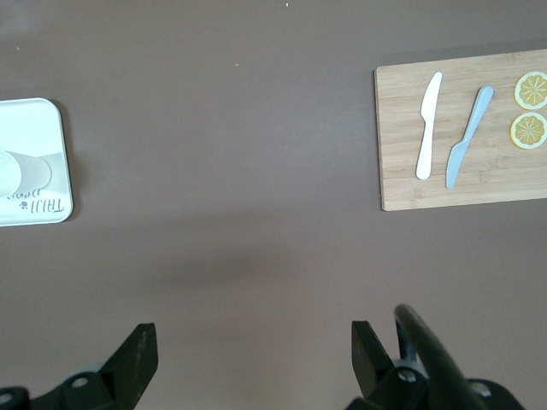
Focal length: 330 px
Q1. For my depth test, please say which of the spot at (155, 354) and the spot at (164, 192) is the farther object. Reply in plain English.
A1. The spot at (164, 192), I'd say.

